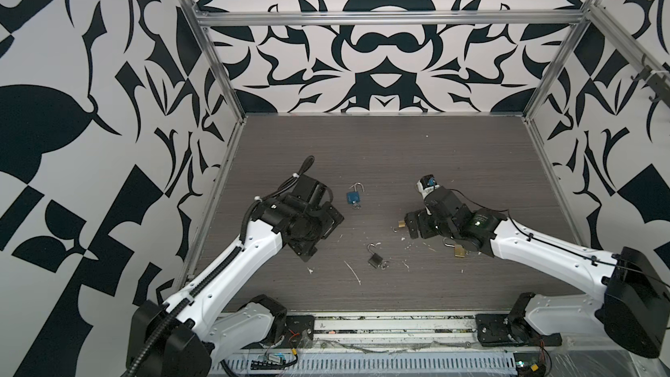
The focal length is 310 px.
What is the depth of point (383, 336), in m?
0.755
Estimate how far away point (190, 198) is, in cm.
95.6
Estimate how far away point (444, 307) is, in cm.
79.9
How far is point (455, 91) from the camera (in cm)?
121.0
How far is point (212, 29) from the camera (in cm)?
99.1
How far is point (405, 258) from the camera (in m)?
0.877
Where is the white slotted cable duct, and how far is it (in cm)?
(238, 365), 71.3 cm
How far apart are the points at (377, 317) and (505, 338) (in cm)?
31.7
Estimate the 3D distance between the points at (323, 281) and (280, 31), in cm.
78.7
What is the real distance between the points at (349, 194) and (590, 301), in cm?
66.0
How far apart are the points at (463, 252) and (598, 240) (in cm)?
42.0
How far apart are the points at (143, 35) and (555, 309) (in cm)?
110.0
